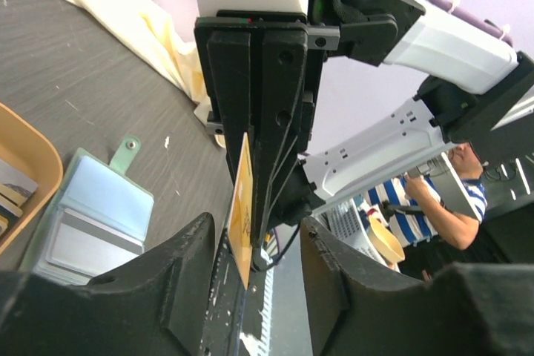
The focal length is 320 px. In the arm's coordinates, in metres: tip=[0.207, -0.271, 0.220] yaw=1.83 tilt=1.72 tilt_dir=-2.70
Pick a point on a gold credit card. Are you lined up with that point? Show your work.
Gold credit card: at (238, 231)
Spot straight below the gripper: (31, 351)
Gap right in the picture ~ 0.012 m
Gap up in the picture ~ 0.014 m
Picture right, in the arm's axes = (cos(yaw), sin(yaw)) = (cos(1.83), sin(1.83)) = (-0.256, 0.967)
Picture up, in the arm's axes = (-sin(yaw), cos(yaw)) = (-0.967, -0.256)
Move = gap right * picture right + gap up * picture up = 0.012 * (-0.256, 0.967) + 0.014 * (-0.967, -0.256) = (-0.017, 0.008) m
Target = tip + move = (0.207, -0.271) + (-0.017, 0.008) = (0.190, -0.263) m
Length of the move = sqrt((-0.017)**2 + 0.008**2) = 0.019 m
Lined up (within 0.02 m)? 0.019 < 0.02, so yes
